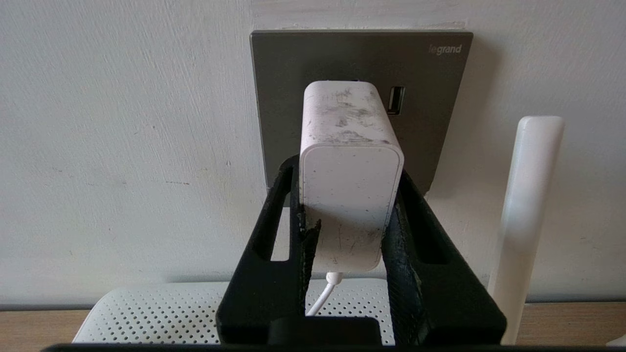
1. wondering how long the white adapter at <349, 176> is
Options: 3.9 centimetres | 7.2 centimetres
7.2 centimetres
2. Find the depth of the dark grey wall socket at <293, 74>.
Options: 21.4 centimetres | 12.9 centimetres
12.9 centimetres
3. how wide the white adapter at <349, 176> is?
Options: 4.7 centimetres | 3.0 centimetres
3.0 centimetres
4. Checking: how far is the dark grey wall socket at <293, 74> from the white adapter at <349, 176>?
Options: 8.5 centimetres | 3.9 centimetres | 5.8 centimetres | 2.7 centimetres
5.8 centimetres
